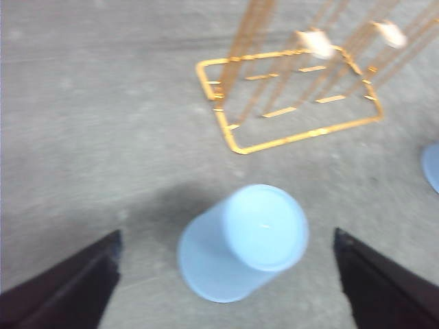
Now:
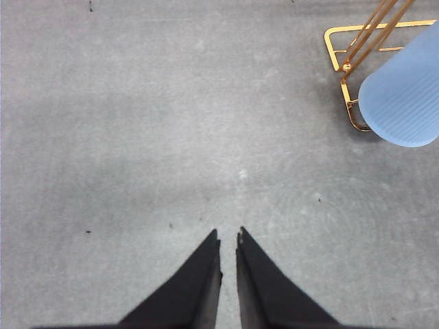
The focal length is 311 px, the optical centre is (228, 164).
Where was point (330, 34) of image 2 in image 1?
[204, 67]
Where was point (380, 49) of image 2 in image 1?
[248, 77]
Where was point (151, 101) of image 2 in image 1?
[8, 148]
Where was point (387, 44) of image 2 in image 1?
[255, 73]
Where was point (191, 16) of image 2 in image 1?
[54, 55]
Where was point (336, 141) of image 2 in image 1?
[219, 167]
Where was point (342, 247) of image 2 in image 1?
hidden
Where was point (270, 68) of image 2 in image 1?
[146, 102]
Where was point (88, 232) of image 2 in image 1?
out of view
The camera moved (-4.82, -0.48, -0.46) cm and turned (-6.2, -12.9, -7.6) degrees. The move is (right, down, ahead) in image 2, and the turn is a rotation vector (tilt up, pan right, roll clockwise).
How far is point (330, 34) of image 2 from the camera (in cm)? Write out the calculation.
Match in image 1: (204, 67)
Lens distortion: small
Corrected for the turn = (204, 67) rotated by (6.2, 12.9, 7.6) degrees = (291, 29)
Parallax in x = 291 - 330 = -39 px
Pixels from centre = 291 - 228 = 63 px
Depth = (focal length · move right - pixels from centre · move ahead) / parallax = (311 · (-4.82) - 63 · (-0.46)) / (-39) = (-1499.02 - (-28.98)) / (-39) = -1470.04 / (-39) = 37.7 cm
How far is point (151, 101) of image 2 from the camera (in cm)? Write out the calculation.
Match in image 1: (8, 148)
Lens distortion: small
Corrected for the turn = (8, 148) rotated by (6.2, 12.9, 7.6) degrees = (103, 96)
Parallax in x = 103 - 151 = -48 px
Pixels from centre = 103 - 228 = -125 px
Depth = (focal length · move right - pixels from centre · move ahead) / parallax = (311 · (-4.82) - (-125) · (-0.46)) / (-48) = (-1499.02 - 57.5) / (-48) = -1556.52 / (-48) = 32.4 cm
